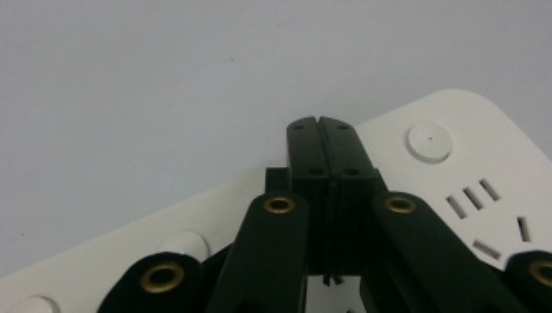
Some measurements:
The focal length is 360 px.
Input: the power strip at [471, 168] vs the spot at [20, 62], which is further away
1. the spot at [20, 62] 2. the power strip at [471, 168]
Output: 1. the spot at [20, 62]
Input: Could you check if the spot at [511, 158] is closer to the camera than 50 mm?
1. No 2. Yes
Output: 1. No
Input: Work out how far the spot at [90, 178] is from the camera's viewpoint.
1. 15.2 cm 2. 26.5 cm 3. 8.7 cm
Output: 1. 15.2 cm
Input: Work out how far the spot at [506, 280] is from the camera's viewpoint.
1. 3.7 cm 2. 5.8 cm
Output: 2. 5.8 cm
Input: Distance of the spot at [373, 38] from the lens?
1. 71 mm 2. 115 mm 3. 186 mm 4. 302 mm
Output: 3. 186 mm
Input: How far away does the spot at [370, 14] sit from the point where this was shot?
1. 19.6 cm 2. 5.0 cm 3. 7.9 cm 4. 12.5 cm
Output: 1. 19.6 cm
